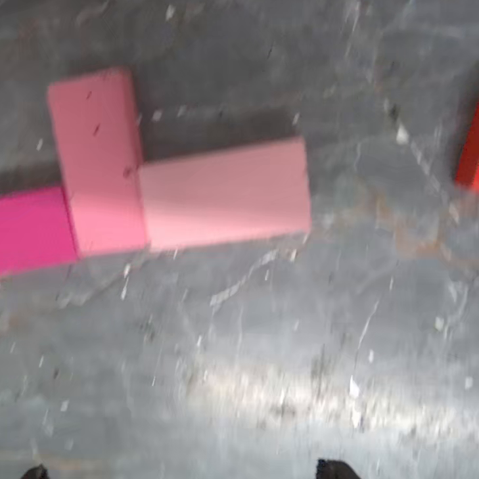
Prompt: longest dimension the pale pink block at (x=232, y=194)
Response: Maybe 5.9 centimeters.

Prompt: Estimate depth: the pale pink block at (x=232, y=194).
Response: Roughly 15.7 centimeters.

